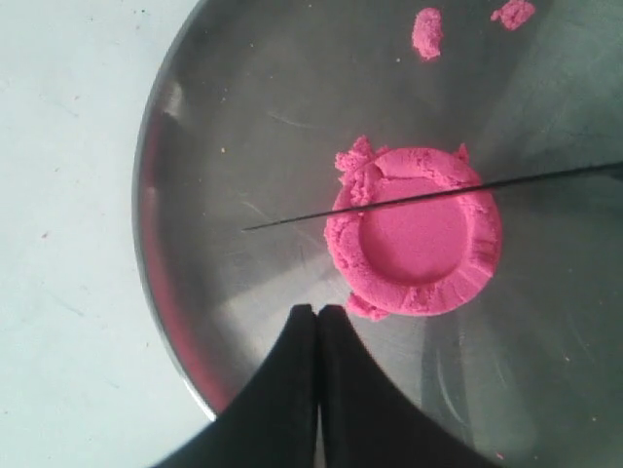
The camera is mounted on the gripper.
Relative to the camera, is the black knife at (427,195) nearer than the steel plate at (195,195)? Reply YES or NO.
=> YES.
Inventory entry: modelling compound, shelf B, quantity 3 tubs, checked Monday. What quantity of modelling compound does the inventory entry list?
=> 3 tubs
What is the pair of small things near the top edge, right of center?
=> They are two loose bits of pink, crumbly, dough-like material.
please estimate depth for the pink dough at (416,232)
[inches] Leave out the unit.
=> 6.9
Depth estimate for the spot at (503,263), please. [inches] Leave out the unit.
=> 7.7
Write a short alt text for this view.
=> A thin dark tool crosses above a pink, crumbly disc on a metal tray.
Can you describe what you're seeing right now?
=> I see a round metal tray on a pale surface, holding a flattened pink disc of dough-like or sandy material with a few loose bits, and a thin dark pointed tool passing over it.
